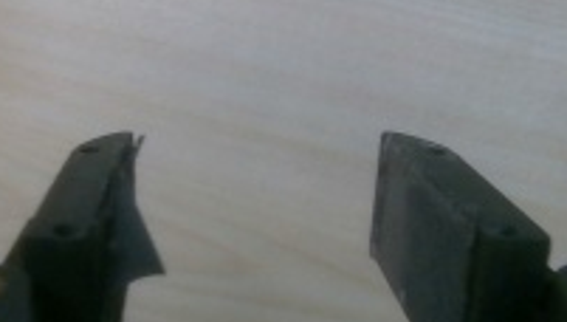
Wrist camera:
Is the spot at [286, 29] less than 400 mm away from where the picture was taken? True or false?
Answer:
True
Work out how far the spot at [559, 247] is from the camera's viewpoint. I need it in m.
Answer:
Around 0.174 m.
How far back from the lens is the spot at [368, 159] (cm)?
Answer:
Close to 17.1 cm.
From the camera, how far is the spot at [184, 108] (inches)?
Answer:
Maybe 6.6 in.
